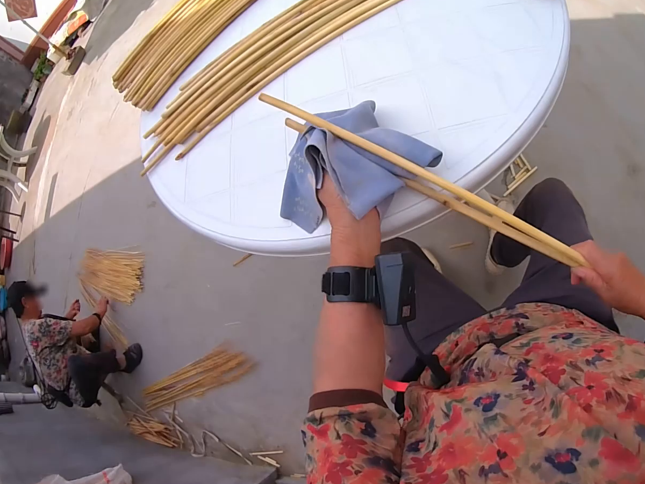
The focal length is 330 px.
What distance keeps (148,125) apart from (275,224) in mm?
458

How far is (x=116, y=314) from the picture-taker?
5.692 ft

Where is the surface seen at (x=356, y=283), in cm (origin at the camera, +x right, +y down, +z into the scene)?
(3.4, 4.1, 32.7)

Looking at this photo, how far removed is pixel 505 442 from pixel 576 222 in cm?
50.4

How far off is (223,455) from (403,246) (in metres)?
1.369

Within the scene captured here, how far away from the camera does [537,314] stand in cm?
36.3

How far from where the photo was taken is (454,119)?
0.368 m

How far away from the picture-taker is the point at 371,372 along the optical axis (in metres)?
0.310

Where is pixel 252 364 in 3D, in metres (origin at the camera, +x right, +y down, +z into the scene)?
(-0.293, 0.488, 1.244)

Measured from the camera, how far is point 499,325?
37.7 cm

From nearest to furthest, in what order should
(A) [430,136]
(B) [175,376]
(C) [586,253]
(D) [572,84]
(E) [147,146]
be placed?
1. (C) [586,253]
2. (A) [430,136]
3. (E) [147,146]
4. (D) [572,84]
5. (B) [175,376]

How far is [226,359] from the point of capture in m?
1.292

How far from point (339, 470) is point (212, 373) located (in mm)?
1272

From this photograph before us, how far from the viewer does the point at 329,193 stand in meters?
0.344

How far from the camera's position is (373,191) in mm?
331

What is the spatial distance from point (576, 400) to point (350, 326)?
0.216 metres

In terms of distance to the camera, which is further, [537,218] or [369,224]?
[537,218]

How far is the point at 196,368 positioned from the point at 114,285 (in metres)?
0.849

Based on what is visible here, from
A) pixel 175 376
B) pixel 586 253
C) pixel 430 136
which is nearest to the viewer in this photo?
pixel 586 253

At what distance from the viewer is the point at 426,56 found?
1.304 feet

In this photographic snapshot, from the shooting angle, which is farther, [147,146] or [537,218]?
[147,146]

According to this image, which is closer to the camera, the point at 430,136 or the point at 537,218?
the point at 430,136

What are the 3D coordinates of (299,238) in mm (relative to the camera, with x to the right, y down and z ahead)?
(-31, -5, 432)
